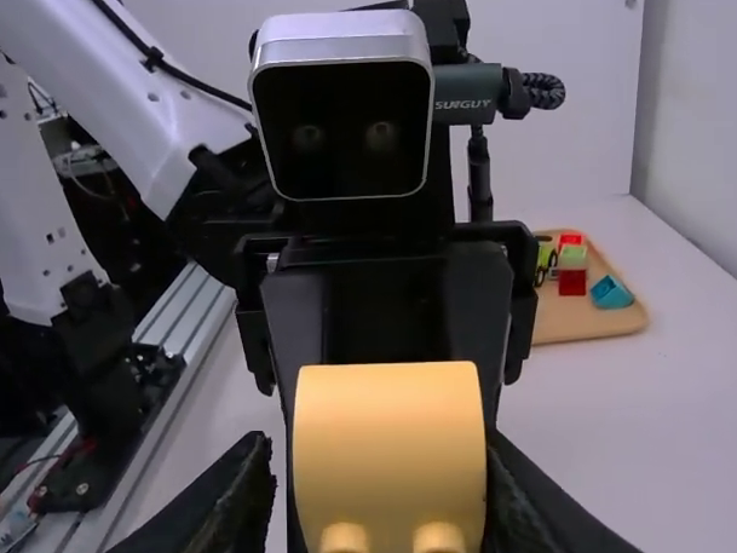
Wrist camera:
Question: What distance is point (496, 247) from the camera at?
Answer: Looks like 149 mm.

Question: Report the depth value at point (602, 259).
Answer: I'd say 657 mm.

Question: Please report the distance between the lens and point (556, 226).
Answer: Approximately 785 mm.

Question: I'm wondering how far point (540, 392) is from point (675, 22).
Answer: About 580 mm apart.

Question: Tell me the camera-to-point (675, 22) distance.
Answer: It's roughly 671 mm from the lens.

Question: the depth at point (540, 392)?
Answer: Maybe 477 mm.

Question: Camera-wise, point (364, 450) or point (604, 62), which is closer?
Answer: Point (364, 450), by the look of it.

